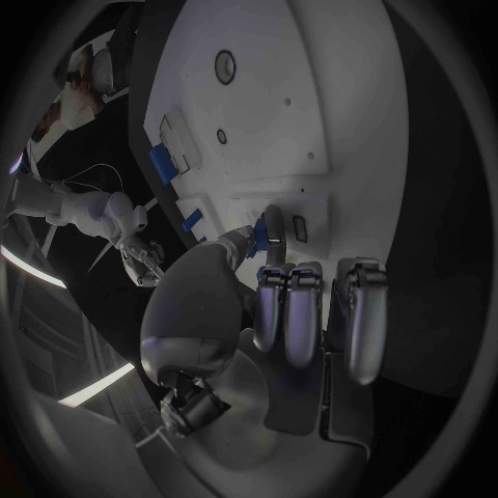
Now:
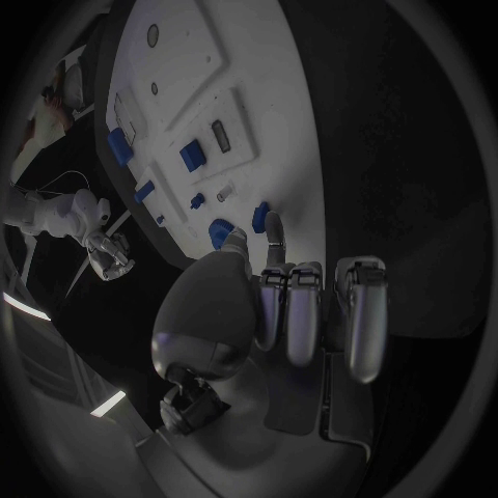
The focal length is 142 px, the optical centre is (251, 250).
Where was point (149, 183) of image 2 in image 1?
[197, 211]
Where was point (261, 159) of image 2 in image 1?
[331, 257]
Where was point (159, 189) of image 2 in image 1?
[207, 218]
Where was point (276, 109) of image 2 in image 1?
[359, 235]
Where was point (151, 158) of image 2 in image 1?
[202, 189]
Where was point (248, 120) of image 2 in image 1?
[330, 229]
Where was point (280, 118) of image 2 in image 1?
[360, 243]
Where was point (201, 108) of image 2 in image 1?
[281, 188]
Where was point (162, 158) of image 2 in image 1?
[216, 196]
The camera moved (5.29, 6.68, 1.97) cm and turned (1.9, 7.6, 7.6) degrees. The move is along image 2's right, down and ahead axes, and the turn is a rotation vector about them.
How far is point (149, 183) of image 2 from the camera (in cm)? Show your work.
Match in image 1: (197, 211)
Lens distortion: too large to triangulate
Depth by eye ≈ 21.1 cm
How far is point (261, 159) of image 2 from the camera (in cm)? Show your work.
Match in image 1: (331, 257)
Lens distortion: too large to triangulate
Depth by eye ≈ 11.8 cm
